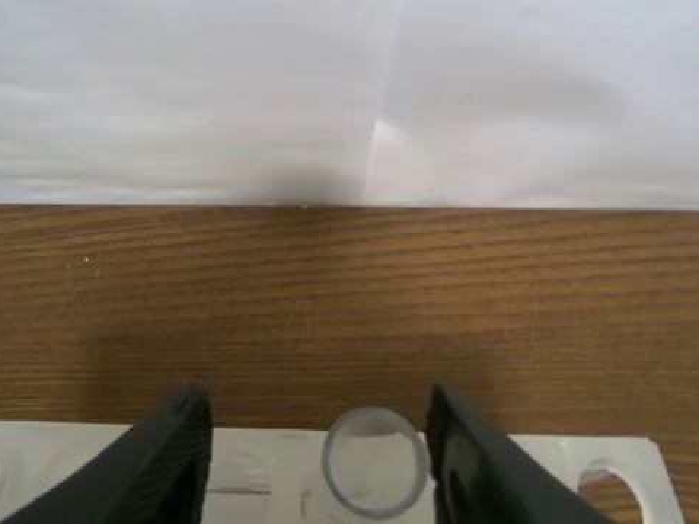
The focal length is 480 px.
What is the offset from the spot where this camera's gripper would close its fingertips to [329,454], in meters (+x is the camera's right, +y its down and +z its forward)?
(0.001, 0.015, 0.013)

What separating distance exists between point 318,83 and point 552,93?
104mm

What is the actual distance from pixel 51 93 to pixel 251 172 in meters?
0.097

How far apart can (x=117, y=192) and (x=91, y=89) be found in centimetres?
6.8

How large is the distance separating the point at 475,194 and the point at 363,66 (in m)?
0.104

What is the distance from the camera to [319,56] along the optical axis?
0.194 meters

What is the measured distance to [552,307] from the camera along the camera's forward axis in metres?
0.247

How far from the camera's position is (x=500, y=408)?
0.217 metres

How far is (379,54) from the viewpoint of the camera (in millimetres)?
196

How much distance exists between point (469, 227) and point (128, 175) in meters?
0.189

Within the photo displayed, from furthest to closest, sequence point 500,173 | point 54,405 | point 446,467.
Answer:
point 500,173, point 54,405, point 446,467

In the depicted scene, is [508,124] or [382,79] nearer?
[382,79]

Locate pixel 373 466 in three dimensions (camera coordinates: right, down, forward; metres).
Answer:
(0.005, 0.048, 0.111)

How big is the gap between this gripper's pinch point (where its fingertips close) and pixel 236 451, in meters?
0.030

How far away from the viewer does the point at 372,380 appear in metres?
0.218

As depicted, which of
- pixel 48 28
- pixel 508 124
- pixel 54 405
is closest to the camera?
pixel 48 28

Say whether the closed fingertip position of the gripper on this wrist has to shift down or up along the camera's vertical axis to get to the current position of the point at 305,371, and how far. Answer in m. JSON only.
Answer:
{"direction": "down", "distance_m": 0.021}

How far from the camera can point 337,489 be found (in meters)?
0.107

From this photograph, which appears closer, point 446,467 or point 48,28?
point 446,467

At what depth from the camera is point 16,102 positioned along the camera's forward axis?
206mm

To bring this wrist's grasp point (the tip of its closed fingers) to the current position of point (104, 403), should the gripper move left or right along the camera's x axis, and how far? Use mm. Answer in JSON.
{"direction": "left", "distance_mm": 103}

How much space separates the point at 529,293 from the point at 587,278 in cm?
3.4

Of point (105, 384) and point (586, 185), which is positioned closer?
point (105, 384)

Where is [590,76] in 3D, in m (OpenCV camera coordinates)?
(0.102, -0.079, 0.209)

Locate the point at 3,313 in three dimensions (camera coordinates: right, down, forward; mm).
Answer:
(-172, 26, 223)

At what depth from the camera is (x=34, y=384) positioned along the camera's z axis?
0.205 m

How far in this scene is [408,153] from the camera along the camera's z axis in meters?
0.242
